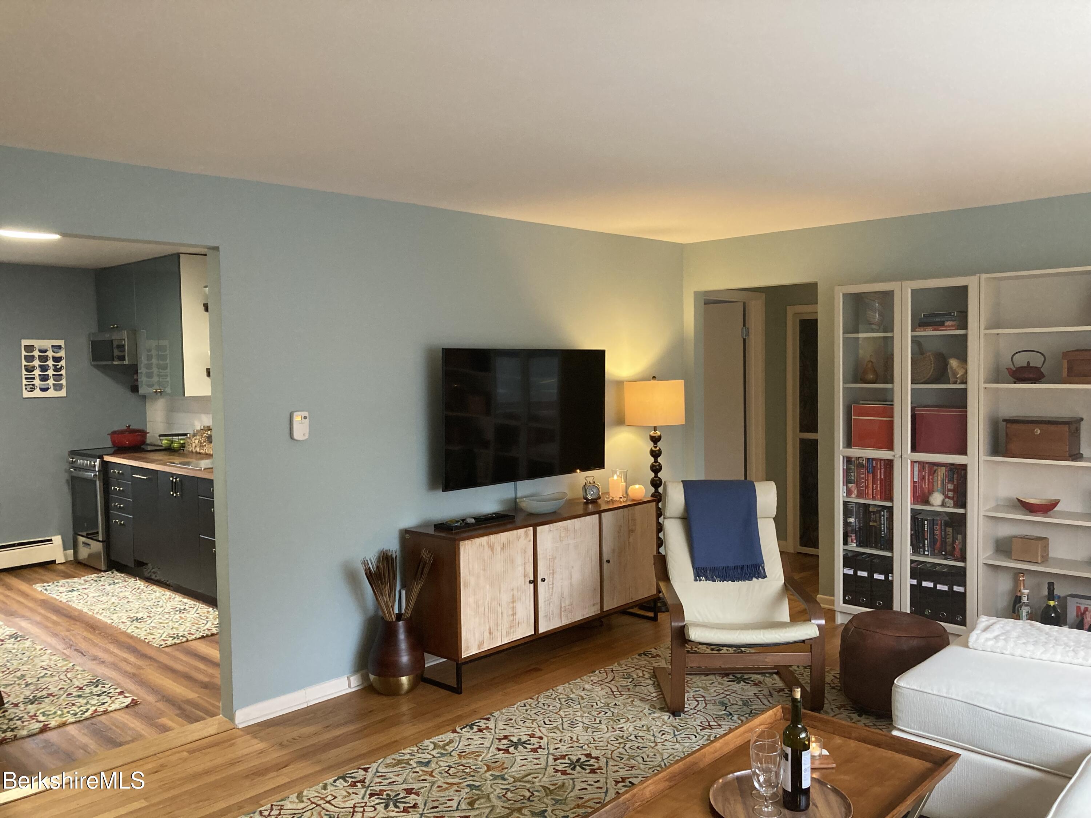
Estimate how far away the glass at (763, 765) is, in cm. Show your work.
Edge pixels: (767, 729), (767, 810)
True size ≈ 22.6 cm
Apparent size = 810 - 729 = 81 px
Focal length ≈ 880 px
Depth = focal length · true size / apparent size = 880 · 22.6 / 81 = 245.5 cm
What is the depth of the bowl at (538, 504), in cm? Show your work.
Edge pixels: (518, 505), (567, 497)
True size ≈ 27.8 cm
Apparent size = √((567 - 518)² + (505 - 497)²) = 50 px
Depth = focal length · true size / apparent size = 880 · 27.8 / 50 = 489.3 cm
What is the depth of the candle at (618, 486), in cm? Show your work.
Edge pixels: (617, 469), (617, 500)
True size ≈ 18.9 cm
Apparent size = 500 - 469 = 31 px
Depth = focal length · true size / apparent size = 880 · 18.9 / 31 = 536.5 cm
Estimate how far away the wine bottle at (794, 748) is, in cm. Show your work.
Edge pixels: (798, 686), (795, 811)
True size ≈ 34.2 cm
Apparent size = √((798 - 795)² + (811 - 686)²) = 125 px
Depth = focal length · true size / apparent size = 880 · 34.2 / 125 = 240.8 cm
